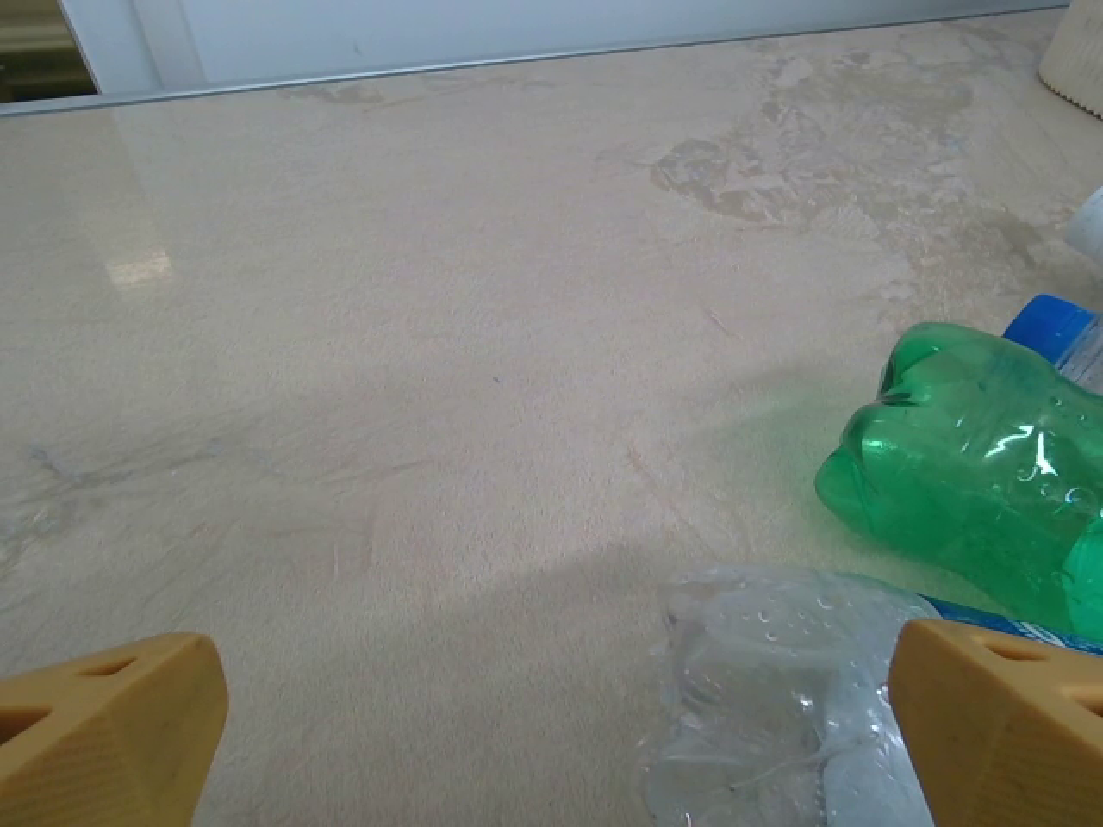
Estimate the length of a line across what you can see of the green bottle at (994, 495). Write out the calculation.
Physical span ~ 5.5 cm
Edges: (952, 571), (1062, 375)
Span in pixels = sqrt((1062 - 952)**2 + (571 - 375)**2) = 225 px
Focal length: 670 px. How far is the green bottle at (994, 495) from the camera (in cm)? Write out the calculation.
Depth = focal length * physical span / span in pixels = 670 * 5.5 / 225 = 16.4 cm
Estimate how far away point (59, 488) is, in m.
0.190
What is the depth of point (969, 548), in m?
0.162
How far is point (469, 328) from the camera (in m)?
0.243
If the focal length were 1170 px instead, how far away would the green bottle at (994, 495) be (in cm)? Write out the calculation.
Depth = focal length * physical span / span in pixels = 1170 * 5.5 / 225 = 28.6 cm
